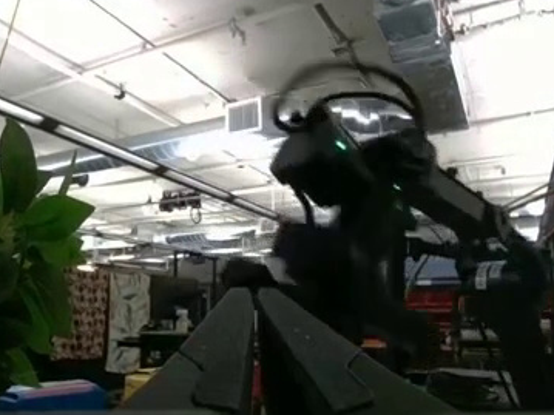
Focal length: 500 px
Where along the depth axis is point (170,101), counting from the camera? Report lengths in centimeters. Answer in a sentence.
Point (170,101) sits 393.4 centimeters from the camera.
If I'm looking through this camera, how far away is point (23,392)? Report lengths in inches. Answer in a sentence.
Relative to the camera, point (23,392) sits at a depth of 12.1 inches.
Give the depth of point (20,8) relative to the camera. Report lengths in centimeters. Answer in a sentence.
The range from the camera to point (20,8) is 295.8 centimeters.
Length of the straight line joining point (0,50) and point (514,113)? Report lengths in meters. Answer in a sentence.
Measured point to point, point (0,50) and point (514,113) are 3.870 meters apart.
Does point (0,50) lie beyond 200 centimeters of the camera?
Yes.
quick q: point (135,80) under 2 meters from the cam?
No.
